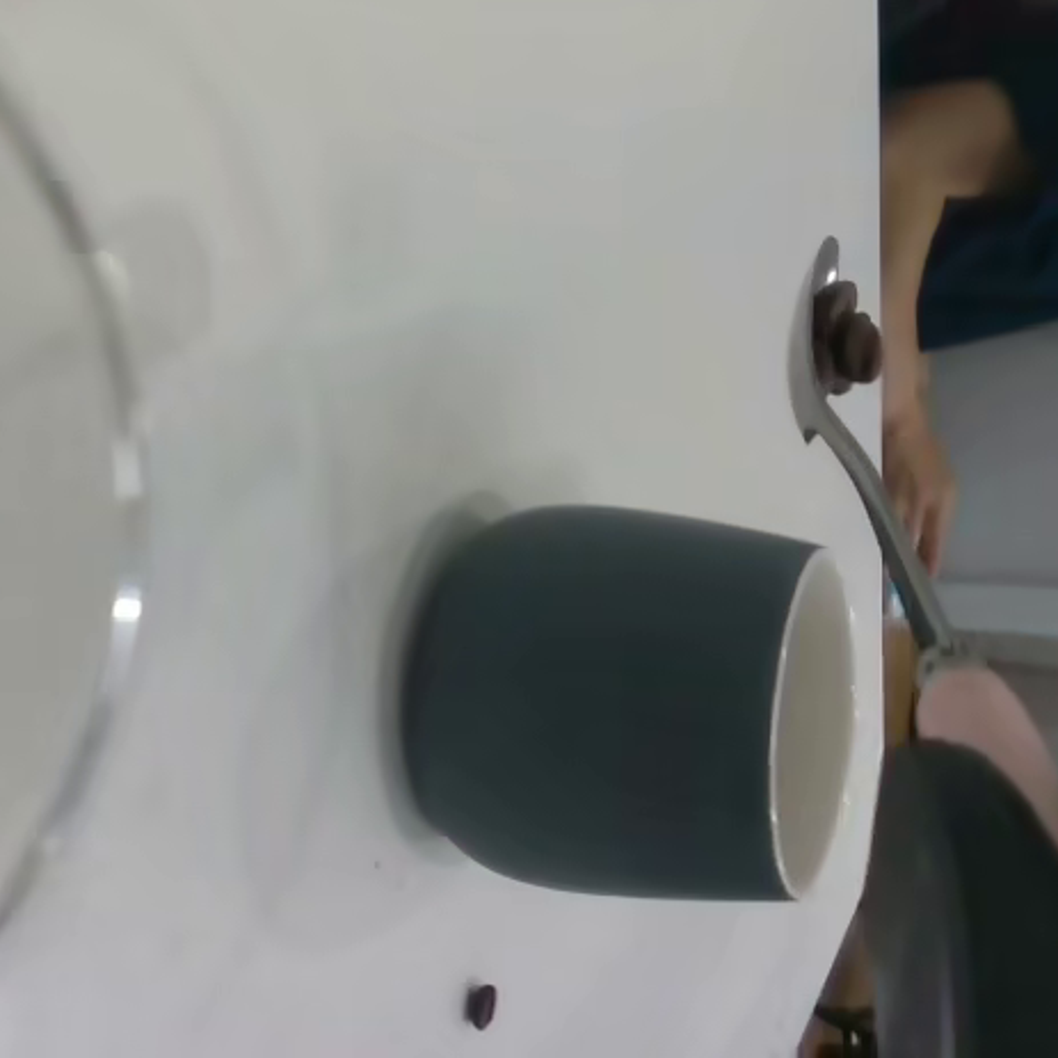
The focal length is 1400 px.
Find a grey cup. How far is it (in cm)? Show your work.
Position in the image: (613, 704)
Opposite edges: (603, 895), (650, 514)
Size in pixels = √((650 - 603)² + (895 - 514)²) = 384 px
True size ≈ 8.9 cm
Distance from the camera = focal length · true size / size in pixels = 1400 · 8.9 / 384 = 32.4 cm
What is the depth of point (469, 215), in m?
0.354
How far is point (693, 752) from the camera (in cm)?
29.3
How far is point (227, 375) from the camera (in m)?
0.267
